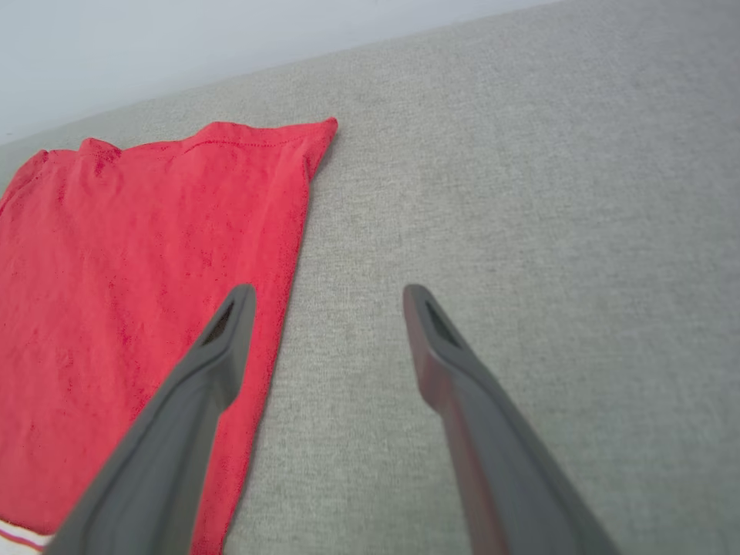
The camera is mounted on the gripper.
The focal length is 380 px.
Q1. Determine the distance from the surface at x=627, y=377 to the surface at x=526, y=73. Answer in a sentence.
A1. They're about 216mm apart.

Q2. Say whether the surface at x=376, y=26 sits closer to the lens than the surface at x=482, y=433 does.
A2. no

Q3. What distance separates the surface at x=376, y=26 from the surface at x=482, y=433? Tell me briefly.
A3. 541mm

